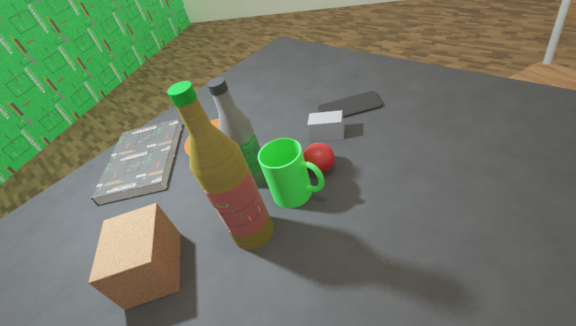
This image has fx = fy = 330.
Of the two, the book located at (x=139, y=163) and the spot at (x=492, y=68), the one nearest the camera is the book located at (x=139, y=163).
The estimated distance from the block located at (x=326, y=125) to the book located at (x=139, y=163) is 44.8 cm.
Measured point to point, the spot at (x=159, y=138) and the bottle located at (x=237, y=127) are 35.9 cm apart.
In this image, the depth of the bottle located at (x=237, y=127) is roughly 58.0 cm.
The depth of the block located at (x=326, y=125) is 70.4 cm.
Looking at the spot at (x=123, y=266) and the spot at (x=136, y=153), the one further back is the spot at (x=136, y=153).
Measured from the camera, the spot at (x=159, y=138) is 84.8 cm away.
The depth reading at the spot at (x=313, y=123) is 70.8 cm.
